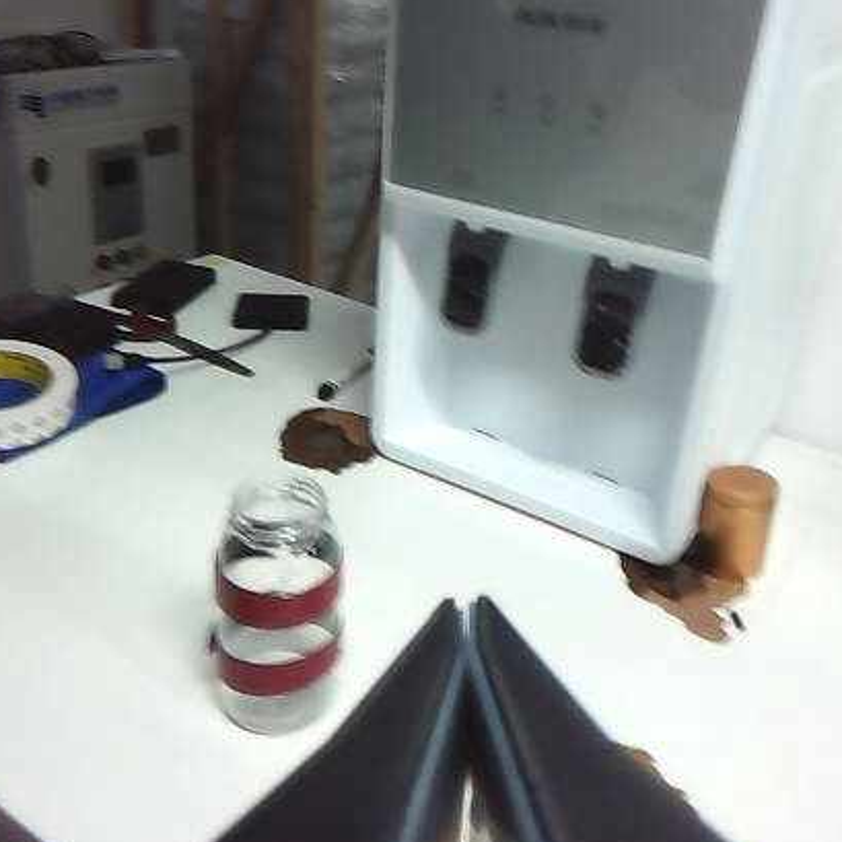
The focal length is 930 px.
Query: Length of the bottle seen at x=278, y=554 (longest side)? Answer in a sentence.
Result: That's around 13.3 cm.
